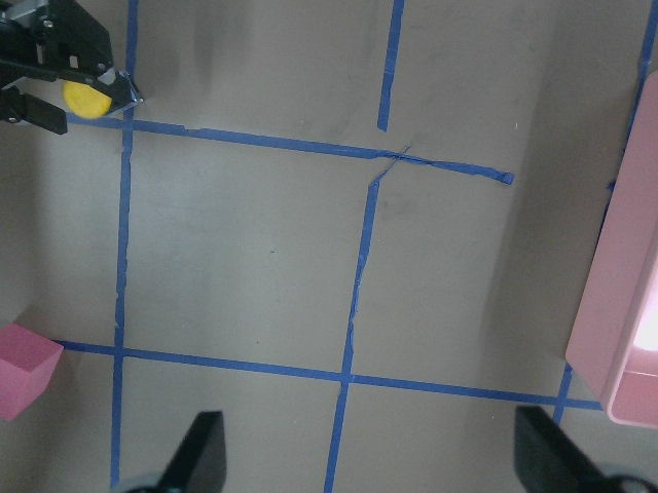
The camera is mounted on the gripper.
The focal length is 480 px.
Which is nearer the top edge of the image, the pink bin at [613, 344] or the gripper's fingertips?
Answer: the pink bin at [613, 344]
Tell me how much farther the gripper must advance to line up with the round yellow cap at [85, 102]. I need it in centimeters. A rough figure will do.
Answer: 23 cm
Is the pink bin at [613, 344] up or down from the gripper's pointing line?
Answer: down
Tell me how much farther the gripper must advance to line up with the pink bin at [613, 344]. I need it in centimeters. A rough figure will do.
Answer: 26 cm
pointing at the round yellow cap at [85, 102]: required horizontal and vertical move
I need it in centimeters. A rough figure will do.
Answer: 21 cm left, then 15 cm up
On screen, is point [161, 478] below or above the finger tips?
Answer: below
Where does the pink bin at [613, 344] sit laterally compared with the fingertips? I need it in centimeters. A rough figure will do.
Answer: 24 cm right
